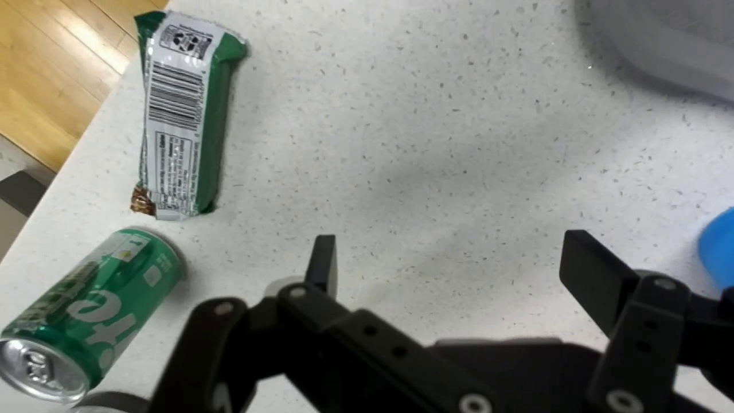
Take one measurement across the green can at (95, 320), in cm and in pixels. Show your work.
True span ≈ 5.6 cm
Edges: (60, 280), (122, 351)
Span in pixels = √((122 − 60)² + (351 − 280)²) = 94 px
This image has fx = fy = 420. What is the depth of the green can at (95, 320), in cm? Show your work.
Distance from the camera = focal length × true span / span in pixels = 420 × 5.6 / 94 = 25.0 cm
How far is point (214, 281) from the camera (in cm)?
32.3
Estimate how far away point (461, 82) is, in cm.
22.2
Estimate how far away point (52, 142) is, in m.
1.299
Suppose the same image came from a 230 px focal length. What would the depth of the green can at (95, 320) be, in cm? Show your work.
Distance from the camera = focal length × true span / span in pixels = 230 × 5.6 / 94 = 13.7 cm
